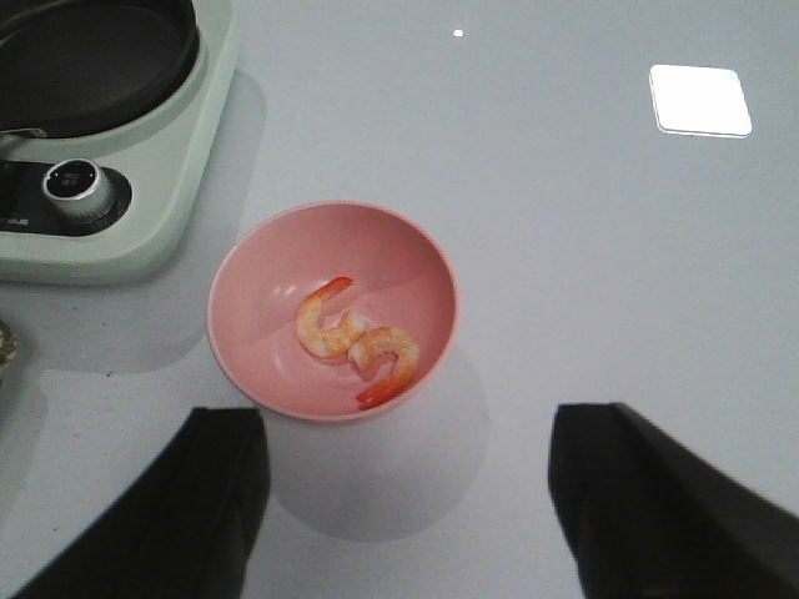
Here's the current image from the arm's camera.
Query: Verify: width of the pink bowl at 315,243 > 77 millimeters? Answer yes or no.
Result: yes
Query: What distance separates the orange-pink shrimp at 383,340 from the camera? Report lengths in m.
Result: Around 0.370 meters.
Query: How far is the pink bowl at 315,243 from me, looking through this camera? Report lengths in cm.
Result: Roughly 37.5 centimeters.
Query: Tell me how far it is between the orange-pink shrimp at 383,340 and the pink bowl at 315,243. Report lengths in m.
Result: Straight line: 0.072 meters.
